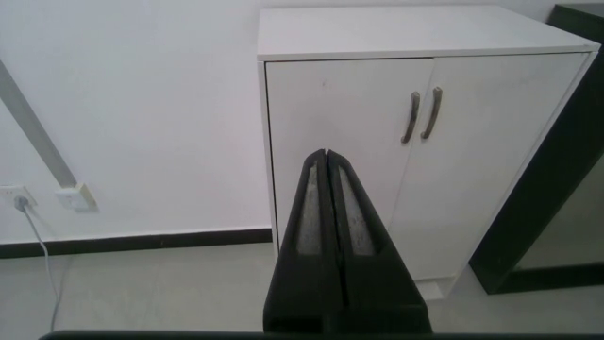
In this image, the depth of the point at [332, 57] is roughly 16 in.
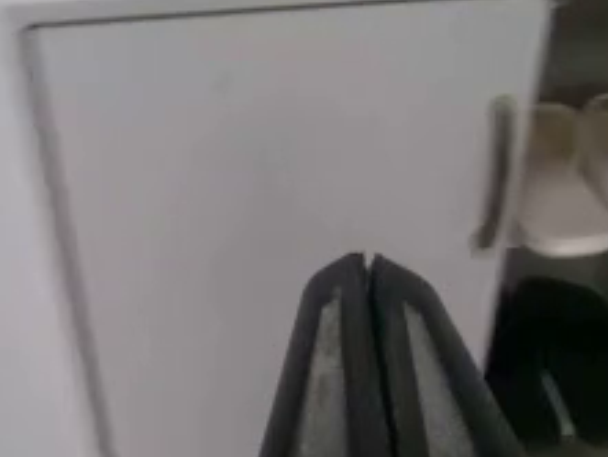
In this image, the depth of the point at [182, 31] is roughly 16 in.
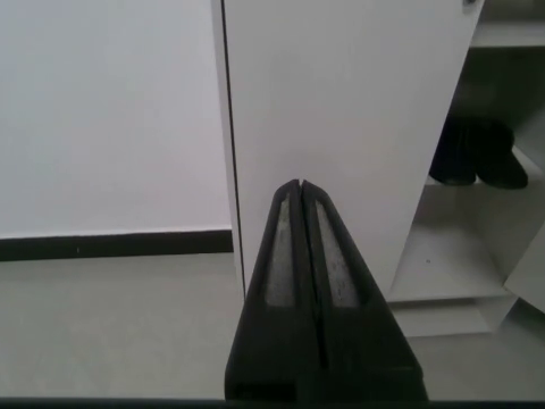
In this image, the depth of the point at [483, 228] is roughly 30 in.
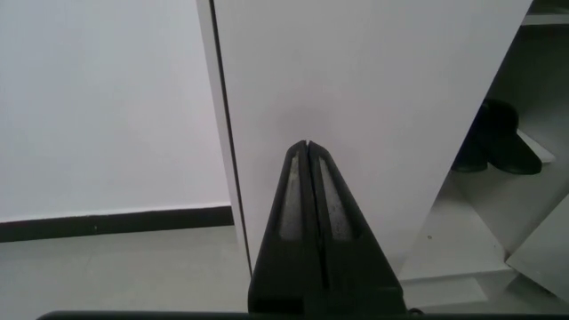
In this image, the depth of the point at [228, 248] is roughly 28 in.
